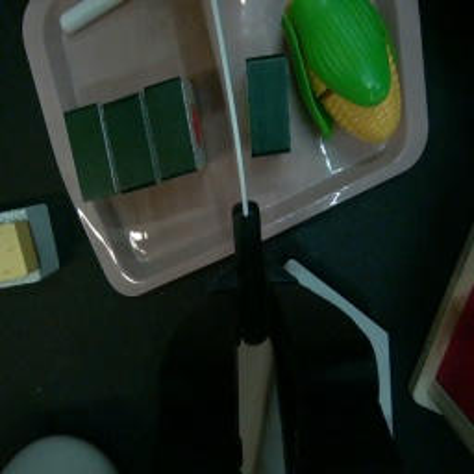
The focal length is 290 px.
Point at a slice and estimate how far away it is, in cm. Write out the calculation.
Pixel: (269, 102)
Endpoints: (249, 106), (288, 104)
Span in the image = √((288 - 249)² + (106 - 104)²) = 39 px
Real span ≈ 2.0 cm
Distance from the camera = focal length × real span / span in the image = 290 × 2.0 / 39 = 14.9 cm
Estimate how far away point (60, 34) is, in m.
0.18
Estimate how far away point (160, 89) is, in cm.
14.7
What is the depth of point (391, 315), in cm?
20.2
